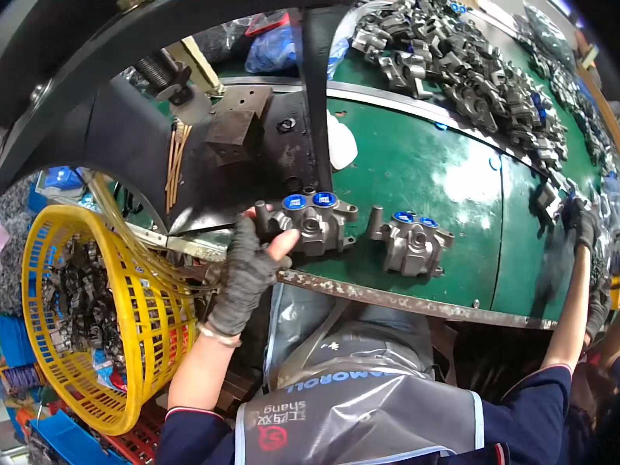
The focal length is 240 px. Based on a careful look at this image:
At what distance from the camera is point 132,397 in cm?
21.3

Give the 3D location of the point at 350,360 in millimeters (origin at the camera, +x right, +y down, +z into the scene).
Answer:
(60, 176, 294)

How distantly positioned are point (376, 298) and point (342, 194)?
14.3 cm

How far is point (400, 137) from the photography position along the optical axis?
32.1 centimetres

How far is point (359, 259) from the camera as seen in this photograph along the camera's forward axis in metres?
0.301

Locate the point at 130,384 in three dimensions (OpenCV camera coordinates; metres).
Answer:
(-0.256, 0.223, 0.218)

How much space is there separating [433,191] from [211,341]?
34.8cm

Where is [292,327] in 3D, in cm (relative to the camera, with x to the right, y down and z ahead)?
(-3.2, 18.3, 43.4)

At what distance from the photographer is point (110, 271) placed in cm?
25.1

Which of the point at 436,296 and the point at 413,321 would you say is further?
the point at 413,321

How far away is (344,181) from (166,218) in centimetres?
26.3

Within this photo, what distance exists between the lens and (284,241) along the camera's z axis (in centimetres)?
24.2

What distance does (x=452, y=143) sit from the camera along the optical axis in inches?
12.51

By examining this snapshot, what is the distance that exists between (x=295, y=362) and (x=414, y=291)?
21.5 centimetres

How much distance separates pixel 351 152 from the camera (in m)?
0.308

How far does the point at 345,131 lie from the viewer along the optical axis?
279mm

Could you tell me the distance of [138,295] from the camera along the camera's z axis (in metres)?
0.308

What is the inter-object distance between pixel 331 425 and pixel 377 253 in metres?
0.210

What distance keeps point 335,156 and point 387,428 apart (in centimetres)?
30.8
